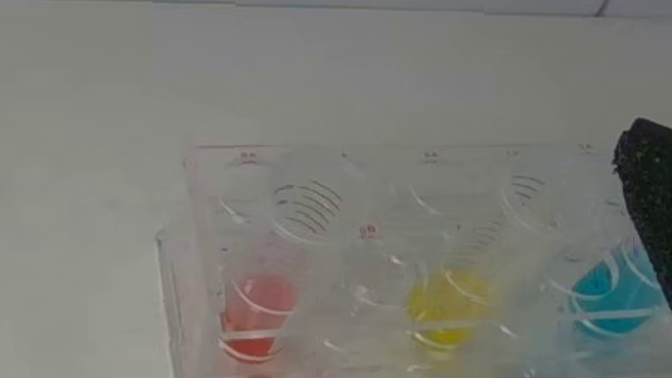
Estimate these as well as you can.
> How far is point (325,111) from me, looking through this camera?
45.1 centimeters
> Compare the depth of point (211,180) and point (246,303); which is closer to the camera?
point (246,303)
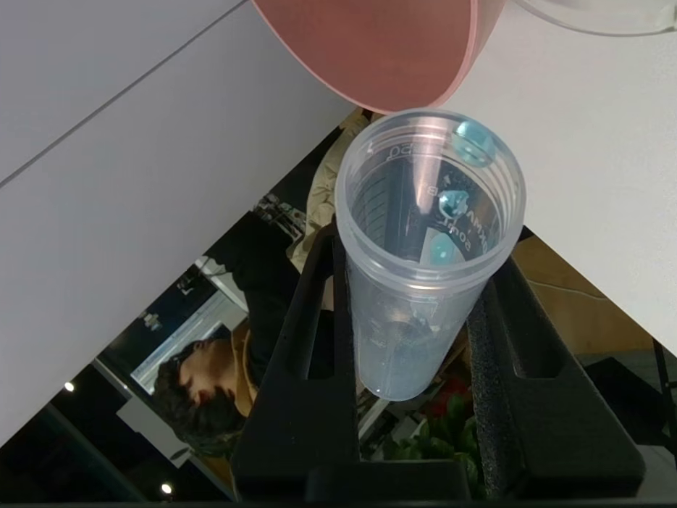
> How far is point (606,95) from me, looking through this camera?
23.2 centimeters
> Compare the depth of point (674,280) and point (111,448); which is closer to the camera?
point (674,280)
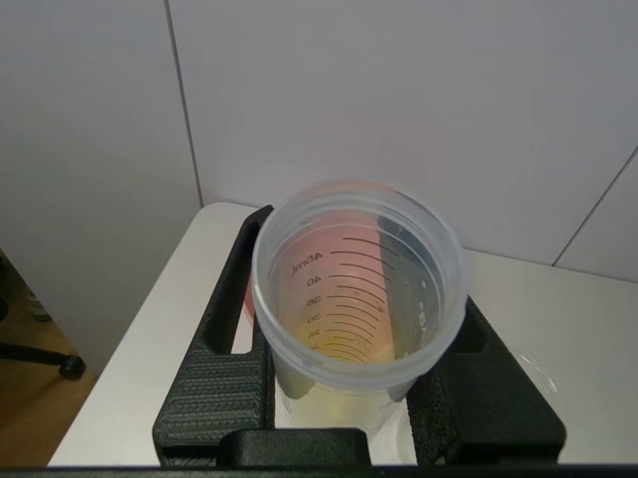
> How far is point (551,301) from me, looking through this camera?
44.2 centimeters
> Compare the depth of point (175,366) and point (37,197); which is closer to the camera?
point (175,366)
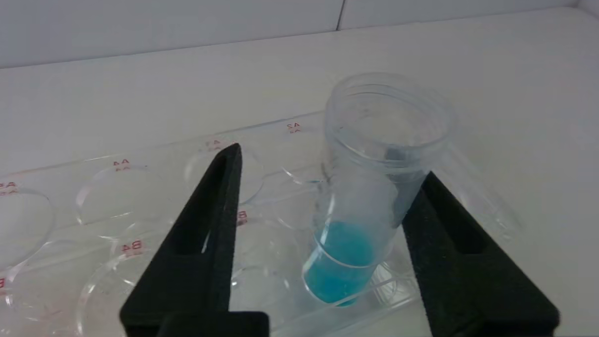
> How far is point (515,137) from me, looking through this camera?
27.5 centimeters
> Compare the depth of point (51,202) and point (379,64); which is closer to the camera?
point (51,202)
